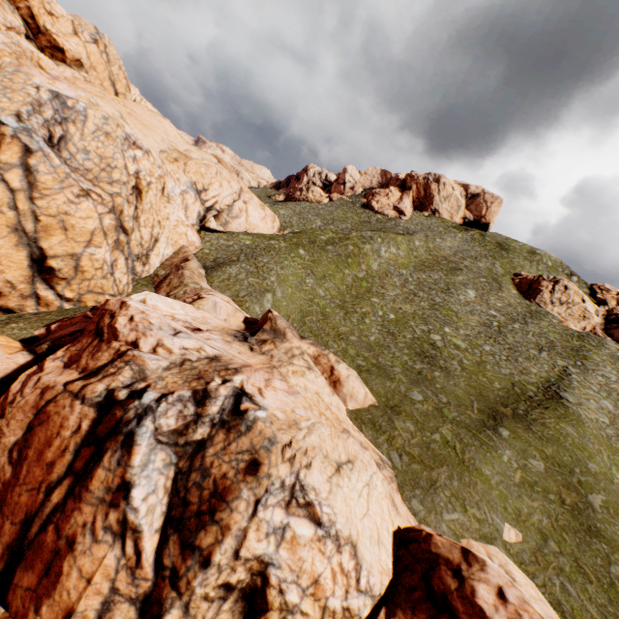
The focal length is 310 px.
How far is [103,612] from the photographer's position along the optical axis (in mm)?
8430

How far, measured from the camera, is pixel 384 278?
46.3 meters

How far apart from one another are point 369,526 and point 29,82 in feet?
101

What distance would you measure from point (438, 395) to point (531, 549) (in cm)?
1169

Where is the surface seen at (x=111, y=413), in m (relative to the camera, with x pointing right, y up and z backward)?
(-6.96, -3.66, -10.89)

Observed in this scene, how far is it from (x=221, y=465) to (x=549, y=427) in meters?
26.4

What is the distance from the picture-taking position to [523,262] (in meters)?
68.4

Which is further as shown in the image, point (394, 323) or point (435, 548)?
point (394, 323)

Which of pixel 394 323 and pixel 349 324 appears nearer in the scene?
pixel 349 324

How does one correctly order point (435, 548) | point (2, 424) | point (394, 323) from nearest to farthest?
point (435, 548) < point (2, 424) < point (394, 323)

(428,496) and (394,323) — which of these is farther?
(394,323)

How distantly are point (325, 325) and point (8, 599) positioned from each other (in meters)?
26.9

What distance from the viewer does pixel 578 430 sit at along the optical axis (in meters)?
24.5

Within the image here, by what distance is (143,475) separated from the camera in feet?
32.1

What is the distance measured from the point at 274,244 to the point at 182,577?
3645cm

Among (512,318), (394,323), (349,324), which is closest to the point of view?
(349,324)

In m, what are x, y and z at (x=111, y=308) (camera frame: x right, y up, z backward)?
(-9.93, 0.07, -15.53)

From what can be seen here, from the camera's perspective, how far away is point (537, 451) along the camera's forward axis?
22.0 meters

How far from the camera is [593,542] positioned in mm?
16766

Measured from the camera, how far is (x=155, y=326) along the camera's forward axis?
1467 centimetres

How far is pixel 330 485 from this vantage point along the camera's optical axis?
34.5 ft

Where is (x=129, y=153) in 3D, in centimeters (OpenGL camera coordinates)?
(-1424, 1233, -2444)

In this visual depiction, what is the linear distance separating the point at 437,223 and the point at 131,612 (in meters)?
82.9
